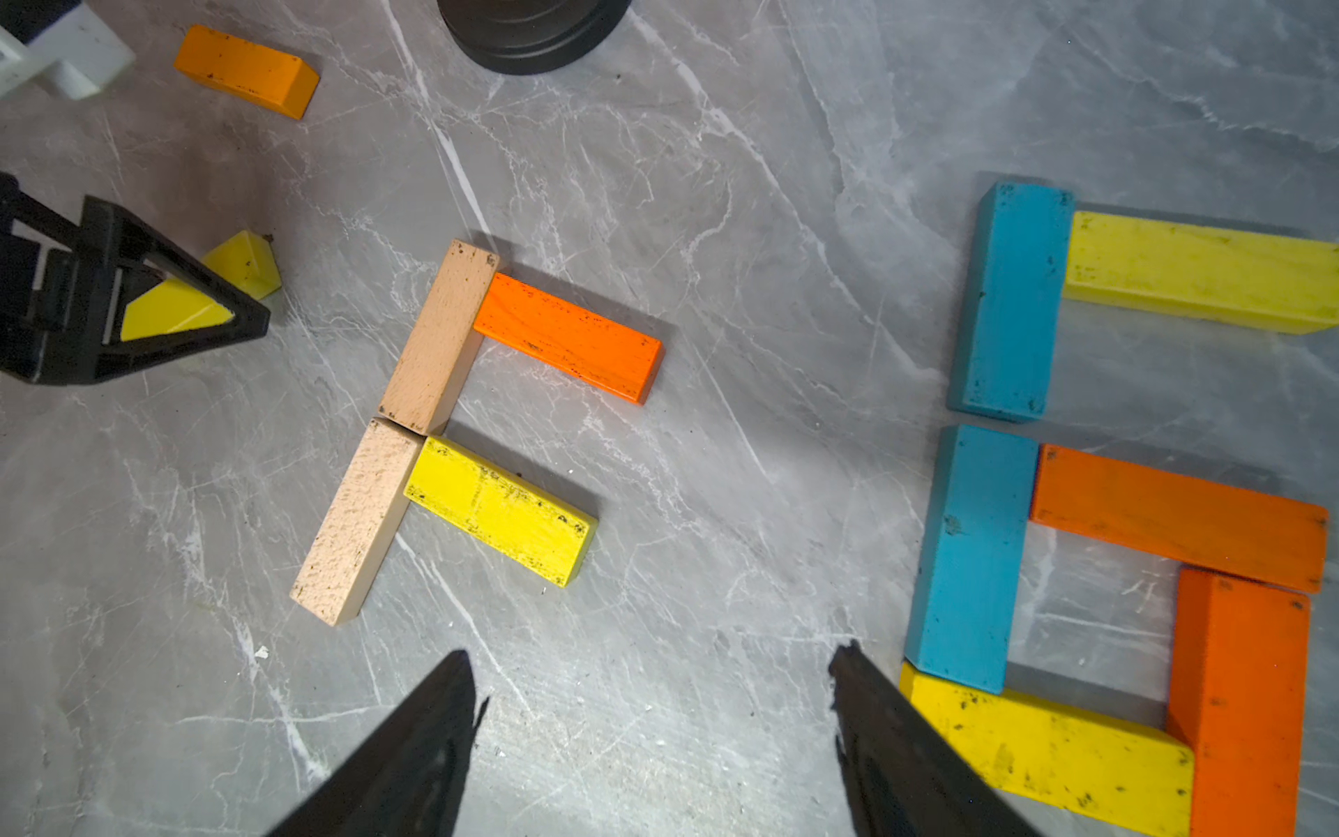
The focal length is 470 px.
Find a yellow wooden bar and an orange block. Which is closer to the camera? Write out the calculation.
Yellow wooden bar: pixel (518, 518), depth ≈ 21.2 cm
Orange block: pixel (1206, 524), depth ≈ 16.9 cm
Comparison: 16.9 < 21.2
Answer: orange block
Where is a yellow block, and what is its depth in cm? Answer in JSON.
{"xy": [1095, 765], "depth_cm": 16.5}
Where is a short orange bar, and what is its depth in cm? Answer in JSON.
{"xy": [1211, 710], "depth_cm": 16.2}
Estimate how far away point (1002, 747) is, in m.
0.170
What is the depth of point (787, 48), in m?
0.236
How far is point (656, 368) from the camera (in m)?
0.225
